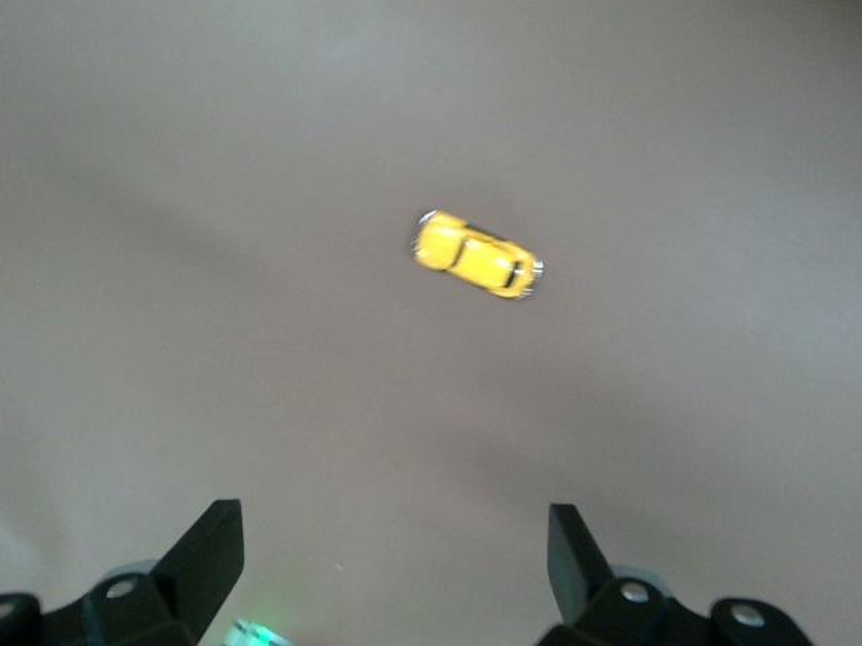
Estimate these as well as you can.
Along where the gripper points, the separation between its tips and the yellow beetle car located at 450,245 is 29 centimetres.
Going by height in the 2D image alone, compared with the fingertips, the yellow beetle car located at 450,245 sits higher.
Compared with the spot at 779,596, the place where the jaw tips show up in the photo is higher.
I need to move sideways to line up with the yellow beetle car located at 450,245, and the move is 3 centimetres to the right.
